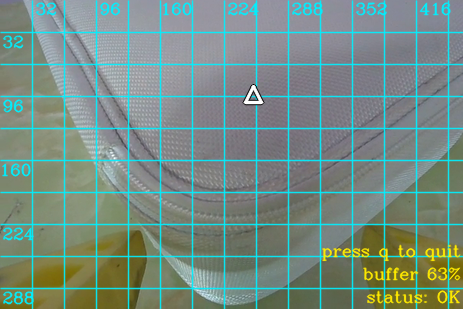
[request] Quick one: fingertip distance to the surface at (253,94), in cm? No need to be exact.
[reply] roughly 5 centimeters
